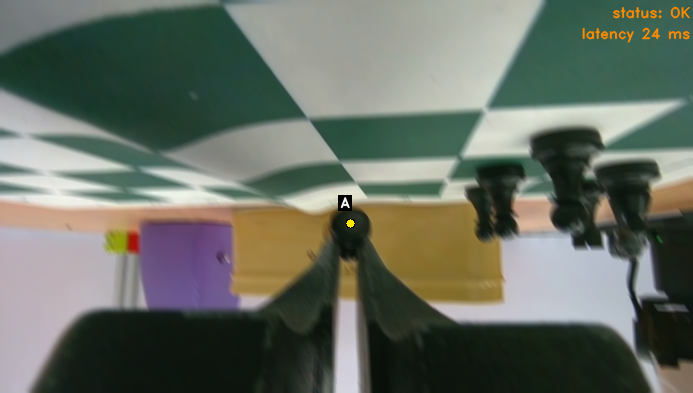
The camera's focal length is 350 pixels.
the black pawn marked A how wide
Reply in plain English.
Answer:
The black pawn marked A: about 14 mm.
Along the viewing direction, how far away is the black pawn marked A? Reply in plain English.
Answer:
That's 129 mm.
